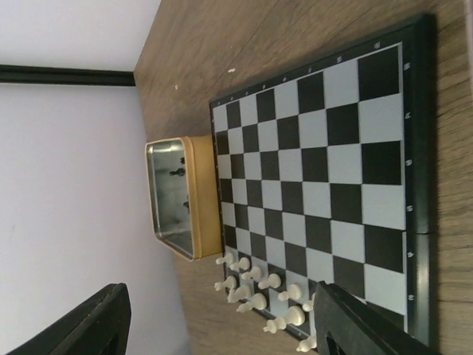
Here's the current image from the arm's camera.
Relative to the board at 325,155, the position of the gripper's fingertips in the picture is lower.
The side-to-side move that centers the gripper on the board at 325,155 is 9.0 cm to the right.
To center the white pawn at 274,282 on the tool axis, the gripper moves 6.0 cm to the right and 16.6 cm down.
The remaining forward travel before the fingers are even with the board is 18.6 cm.
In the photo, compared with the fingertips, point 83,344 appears lower.
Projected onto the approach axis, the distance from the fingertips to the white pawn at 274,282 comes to 19.8 cm.
